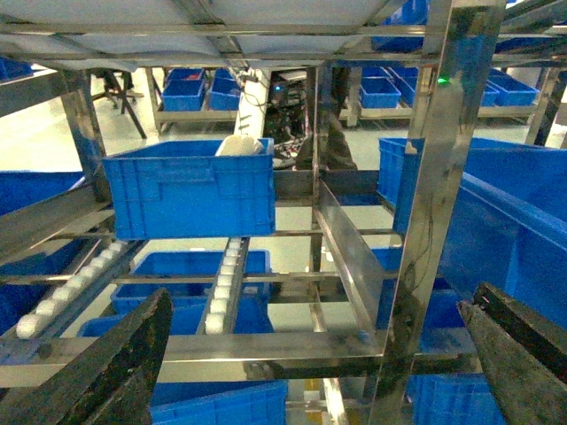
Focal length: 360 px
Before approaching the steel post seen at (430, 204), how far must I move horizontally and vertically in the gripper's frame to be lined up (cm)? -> right: 11.5 / down: 7.8
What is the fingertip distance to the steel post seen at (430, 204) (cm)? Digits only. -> 24.9
